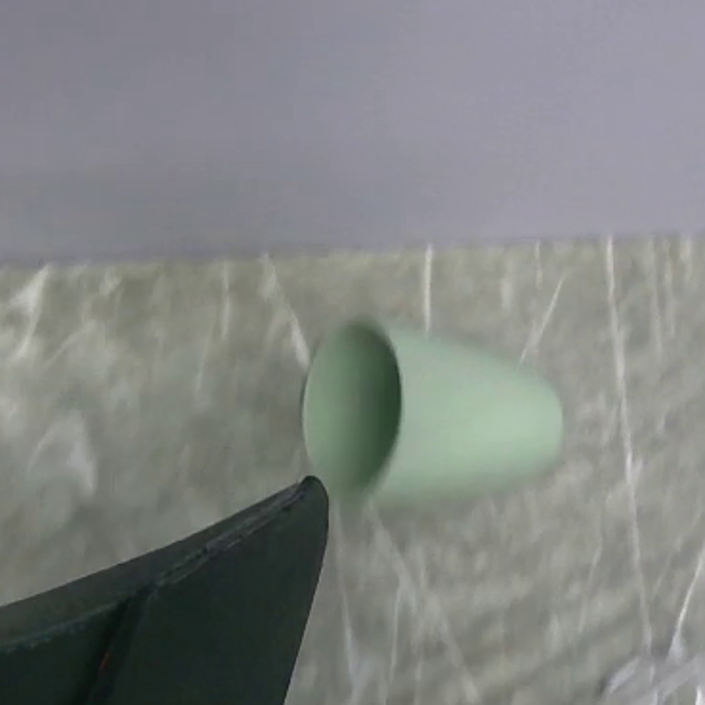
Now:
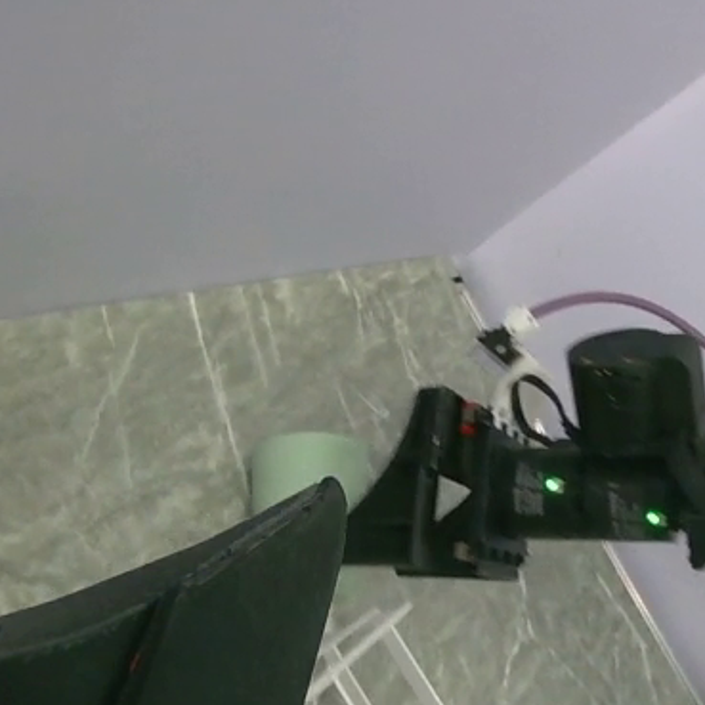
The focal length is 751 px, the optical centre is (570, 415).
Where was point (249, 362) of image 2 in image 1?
[648, 328]
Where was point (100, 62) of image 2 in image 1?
out of view
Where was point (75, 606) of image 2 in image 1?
on the gripper
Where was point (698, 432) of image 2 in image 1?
out of view
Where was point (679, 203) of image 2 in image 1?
out of view
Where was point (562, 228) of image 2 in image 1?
out of view
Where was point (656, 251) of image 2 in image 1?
out of view
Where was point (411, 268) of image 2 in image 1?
out of view
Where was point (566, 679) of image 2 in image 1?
out of view
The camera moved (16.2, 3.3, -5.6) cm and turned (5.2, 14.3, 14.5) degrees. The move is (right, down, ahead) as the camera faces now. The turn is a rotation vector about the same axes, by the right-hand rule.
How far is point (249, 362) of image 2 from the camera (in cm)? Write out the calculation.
Match in image 1: (648, 328)
Lens distortion: small
With the camera's turn undone = (648, 328) rotated by (-5.2, -14.3, -14.5) degrees = (446, 403)
Disparity in x = 446 - 249 = 197 px
Pixels from centre = 446 - 570 = -124 px
Depth = (focal length × move right - pixels from centre × move ahead) / disparity = (751 × 16.2 - (-124) × (-5.6)) / 197 = (12166.2 - 694.4) / 197 = 11471.8 / 197 = 58.2 cm
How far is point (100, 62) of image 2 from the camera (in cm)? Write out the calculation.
Match in image 1: out of view, so can't triangulate
Estimated depth ≈ 31.2 cm
